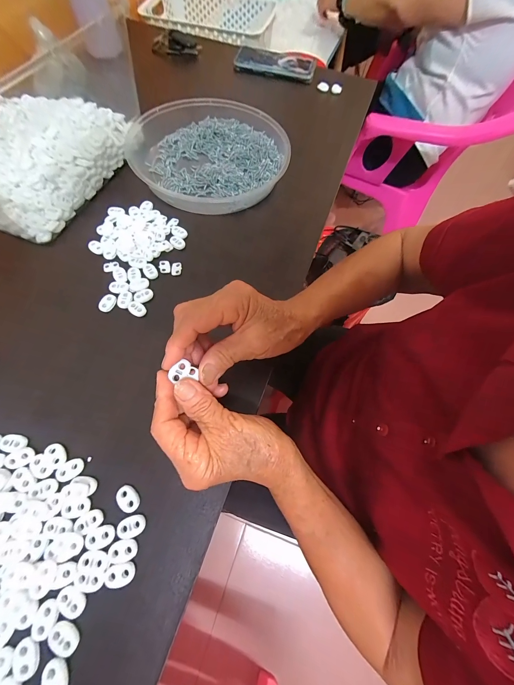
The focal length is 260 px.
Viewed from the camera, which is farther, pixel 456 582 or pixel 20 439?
pixel 20 439

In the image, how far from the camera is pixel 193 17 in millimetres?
724

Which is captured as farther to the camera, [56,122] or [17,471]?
[56,122]

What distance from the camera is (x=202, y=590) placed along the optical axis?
2.557 feet

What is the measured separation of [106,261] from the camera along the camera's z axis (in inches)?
12.89

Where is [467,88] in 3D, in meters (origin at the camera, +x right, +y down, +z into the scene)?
(0.582, -0.706, 0.716)

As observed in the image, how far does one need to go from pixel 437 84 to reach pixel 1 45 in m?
1.01

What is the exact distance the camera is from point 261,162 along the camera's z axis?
399mm

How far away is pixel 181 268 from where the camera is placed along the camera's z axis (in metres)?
0.33

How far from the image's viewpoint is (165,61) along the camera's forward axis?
534mm

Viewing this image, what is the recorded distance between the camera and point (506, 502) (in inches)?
5.59

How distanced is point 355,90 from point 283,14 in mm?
689

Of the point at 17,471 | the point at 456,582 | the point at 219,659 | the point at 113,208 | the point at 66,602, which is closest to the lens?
the point at 456,582

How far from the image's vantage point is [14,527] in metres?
0.21

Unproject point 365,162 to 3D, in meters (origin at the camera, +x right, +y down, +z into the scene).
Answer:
(0.365, -0.607, 0.869)

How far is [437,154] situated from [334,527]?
1.15m

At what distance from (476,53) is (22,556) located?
1.29 m

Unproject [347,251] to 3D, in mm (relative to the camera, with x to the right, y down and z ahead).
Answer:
(256, -258, 729)

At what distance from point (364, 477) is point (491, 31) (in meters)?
1.11

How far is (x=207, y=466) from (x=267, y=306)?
125 millimetres

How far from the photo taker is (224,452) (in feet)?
0.60

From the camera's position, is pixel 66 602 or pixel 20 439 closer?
pixel 66 602

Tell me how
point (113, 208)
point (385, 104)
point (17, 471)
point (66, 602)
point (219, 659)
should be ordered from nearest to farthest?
point (66, 602)
point (17, 471)
point (113, 208)
point (219, 659)
point (385, 104)
